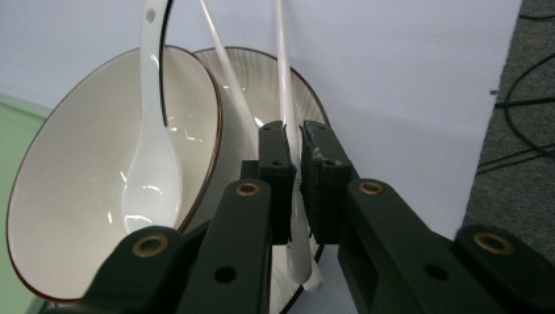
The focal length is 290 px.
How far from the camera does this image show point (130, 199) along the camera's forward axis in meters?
0.16

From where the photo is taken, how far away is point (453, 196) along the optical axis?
133 mm

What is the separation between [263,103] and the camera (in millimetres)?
181

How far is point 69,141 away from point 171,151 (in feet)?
0.19

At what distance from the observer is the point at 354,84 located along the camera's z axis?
6.86 inches

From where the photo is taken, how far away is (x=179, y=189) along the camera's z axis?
0.478ft

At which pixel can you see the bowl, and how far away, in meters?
(78, 170), 0.155 meters

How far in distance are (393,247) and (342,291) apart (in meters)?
0.09

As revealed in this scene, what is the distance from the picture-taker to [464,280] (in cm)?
4.9

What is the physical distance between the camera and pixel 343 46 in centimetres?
18.8

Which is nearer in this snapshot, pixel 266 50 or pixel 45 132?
pixel 45 132

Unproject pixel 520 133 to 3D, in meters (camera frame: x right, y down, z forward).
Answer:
(0.632, -0.062, 0.740)

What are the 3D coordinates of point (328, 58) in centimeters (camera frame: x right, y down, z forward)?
(3.4, -6.5, 18.9)

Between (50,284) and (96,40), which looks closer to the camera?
(50,284)

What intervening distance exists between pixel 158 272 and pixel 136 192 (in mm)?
121

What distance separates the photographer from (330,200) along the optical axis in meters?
0.08

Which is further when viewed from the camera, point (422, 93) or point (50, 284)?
point (422, 93)

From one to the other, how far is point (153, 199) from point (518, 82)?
998mm
